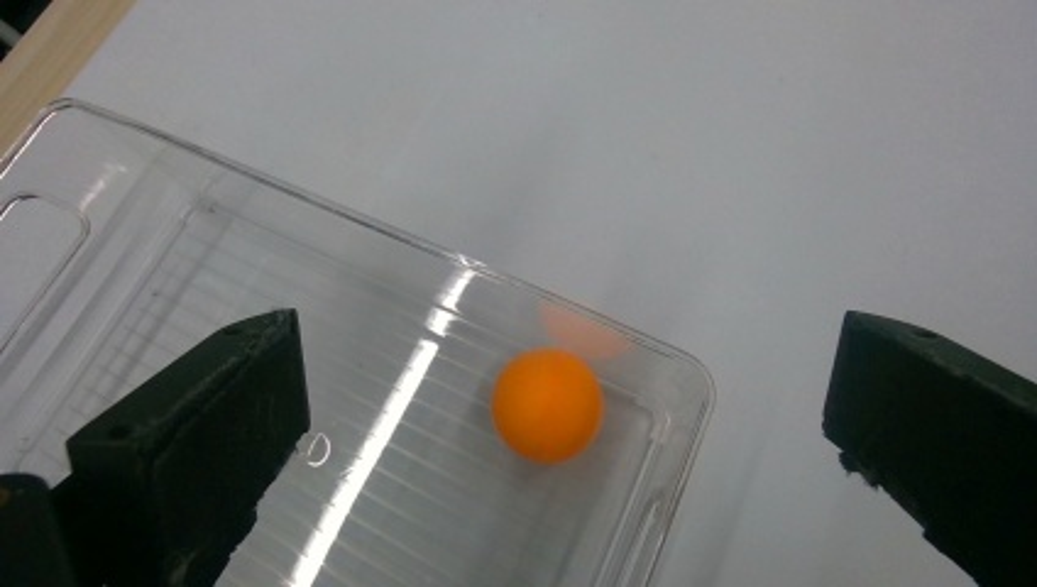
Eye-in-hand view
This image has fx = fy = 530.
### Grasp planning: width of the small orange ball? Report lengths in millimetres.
39

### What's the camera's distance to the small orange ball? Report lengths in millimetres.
180

